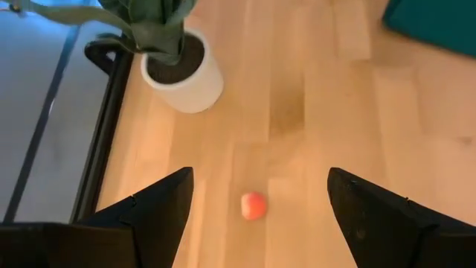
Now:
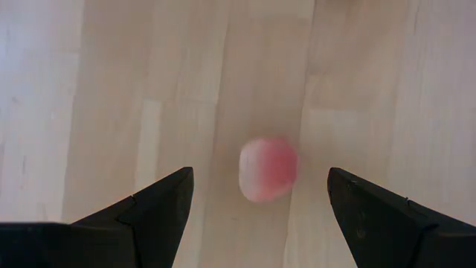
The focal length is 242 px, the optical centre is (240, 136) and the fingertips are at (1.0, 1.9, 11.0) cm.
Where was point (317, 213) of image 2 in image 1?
[280, 231]
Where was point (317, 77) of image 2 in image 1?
[273, 165]
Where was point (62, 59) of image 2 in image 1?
[161, 163]
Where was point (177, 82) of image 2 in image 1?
[212, 171]
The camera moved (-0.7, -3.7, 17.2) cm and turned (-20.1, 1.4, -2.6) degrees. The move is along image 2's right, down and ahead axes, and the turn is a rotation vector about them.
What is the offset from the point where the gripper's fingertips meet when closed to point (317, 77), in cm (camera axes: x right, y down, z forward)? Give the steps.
Same point in image 1: (273, 165)
Lens distortion: small
Corrected for the turn = (273, 165) rotated by (20.1, -1.4, 2.6) degrees = (268, 80)
Shift in x = 268 − 317 = -49 px
Pixels from centre = 268 − 240 = 28 px
Depth = (focal length × move right − pixels from centre × move ahead) / shift = (242 × (-0.7) − 28 × 17.2) / (-49) = (-169.4 − 481.6) / (-49) = -651 / (-49) = 13.3 cm
Right of the camera = (x − centre x) × depth / focal length = (317 − 240) × 13.3 / 242 = 4.2 cm
Down from the camera = (y − centre y) × depth / focal length = (77 − 136) × 13.3 / 242 = -3.2 cm
From the fingertips = (right, down, depth) − fingertips = (4.2, -3.2, 13.3) − (1.0, 1.9, 11.0) = (3.2, -5.1, 2.3) cm
Between the fingers? no
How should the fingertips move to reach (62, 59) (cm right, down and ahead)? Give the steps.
Same point in image 1: (161, 163)
Lens distortion: small
Corrected for the turn = (161, 163) rotated by (20.1, -1.4, 2.6) degrees = (153, 73)
Shift in x = 153 − 62 = 91 px
Pixels from centre = 153 − 240 = -87 px
Depth = (focal length × move right − pixels from centre × move ahead) / shift = (242 × (-0.7) − (-87) × 17.2) / 91 = (-169.4 − (-1496.4)) / 91 = 1327 / 91 = 14.6 cm
Right of the camera ≈ -10.9 cm
Down from the camera ≈ -4.7 cm
From the fingertips = (right, down, depth) − fingertips = (-10.9, -4.7, 14.6) − (1.0, 1.9, 11.0) = (-11.9, -6.6, 3.6) cm
Between the fingers? no
